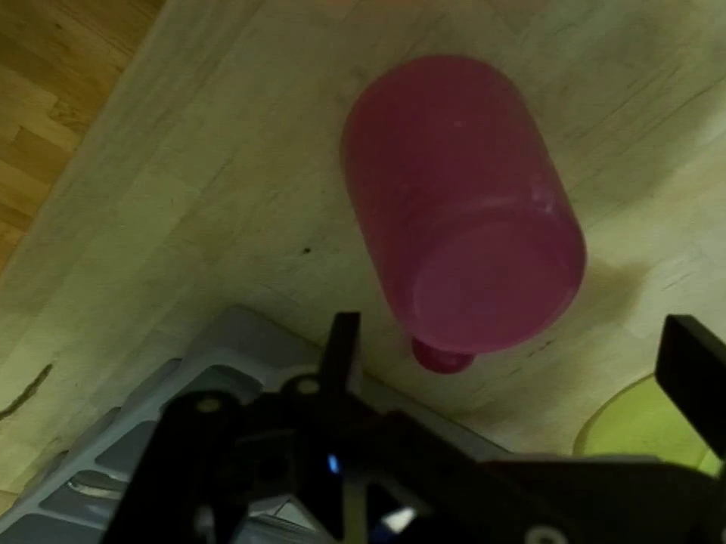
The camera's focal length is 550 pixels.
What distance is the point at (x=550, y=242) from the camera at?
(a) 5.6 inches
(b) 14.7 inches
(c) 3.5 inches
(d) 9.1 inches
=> a
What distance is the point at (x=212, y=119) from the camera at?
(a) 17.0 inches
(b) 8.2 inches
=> b
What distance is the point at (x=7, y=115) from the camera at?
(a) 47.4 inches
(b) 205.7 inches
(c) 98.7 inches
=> a
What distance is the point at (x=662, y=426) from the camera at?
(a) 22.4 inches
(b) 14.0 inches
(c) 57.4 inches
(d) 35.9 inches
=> b
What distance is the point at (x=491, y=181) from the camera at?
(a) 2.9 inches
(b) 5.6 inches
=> b
